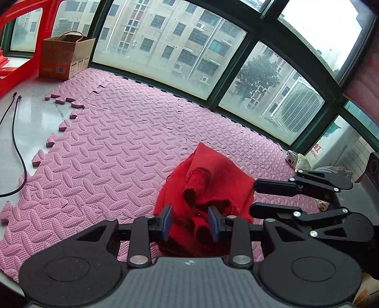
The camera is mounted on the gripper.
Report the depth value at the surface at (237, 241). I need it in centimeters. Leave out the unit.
7
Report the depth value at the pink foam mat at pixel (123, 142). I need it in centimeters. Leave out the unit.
35
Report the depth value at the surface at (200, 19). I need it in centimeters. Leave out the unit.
51
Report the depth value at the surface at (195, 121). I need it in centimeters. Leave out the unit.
59
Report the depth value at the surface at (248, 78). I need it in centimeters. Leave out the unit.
70
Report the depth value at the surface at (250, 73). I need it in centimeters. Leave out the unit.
68
